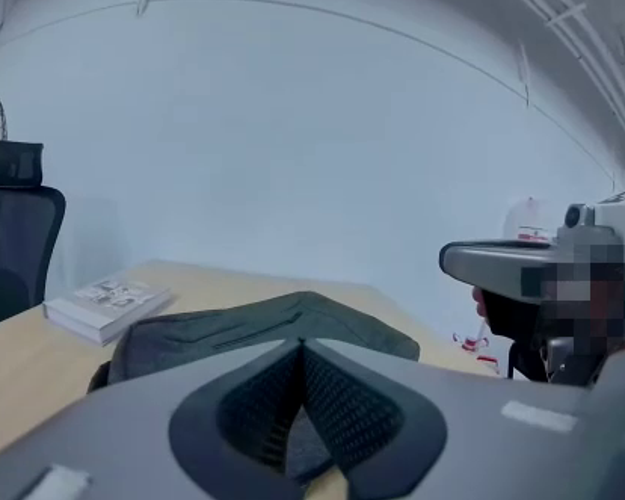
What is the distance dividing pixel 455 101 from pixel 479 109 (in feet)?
0.60

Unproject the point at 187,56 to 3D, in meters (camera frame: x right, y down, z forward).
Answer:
(-0.548, -0.862, 0.730)

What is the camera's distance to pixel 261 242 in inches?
36.19

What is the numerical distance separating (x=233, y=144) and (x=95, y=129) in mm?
699

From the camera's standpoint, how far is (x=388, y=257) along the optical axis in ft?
3.33

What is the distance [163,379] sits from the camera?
0.06 metres

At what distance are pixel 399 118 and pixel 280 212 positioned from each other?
2.286ft

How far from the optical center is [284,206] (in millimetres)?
909

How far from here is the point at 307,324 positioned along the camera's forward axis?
0.42 m

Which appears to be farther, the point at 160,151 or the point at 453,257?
the point at 160,151

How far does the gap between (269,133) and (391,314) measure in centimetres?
81.7

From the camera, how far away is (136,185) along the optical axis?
794 mm

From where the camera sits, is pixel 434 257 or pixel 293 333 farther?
pixel 434 257

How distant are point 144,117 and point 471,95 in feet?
5.44

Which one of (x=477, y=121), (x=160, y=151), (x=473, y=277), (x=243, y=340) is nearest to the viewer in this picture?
(x=473, y=277)

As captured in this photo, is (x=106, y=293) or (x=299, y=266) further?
(x=299, y=266)

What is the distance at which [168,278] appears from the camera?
2.192 ft

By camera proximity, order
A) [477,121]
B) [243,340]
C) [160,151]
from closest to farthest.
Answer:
[243,340] < [160,151] < [477,121]

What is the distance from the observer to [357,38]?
831mm

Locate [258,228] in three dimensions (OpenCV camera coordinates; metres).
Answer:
(-0.218, -0.085, 0.909)

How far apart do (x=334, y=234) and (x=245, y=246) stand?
375 millimetres

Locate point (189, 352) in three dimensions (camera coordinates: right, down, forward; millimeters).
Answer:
(-174, 151, 290)

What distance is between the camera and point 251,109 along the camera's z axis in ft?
2.70
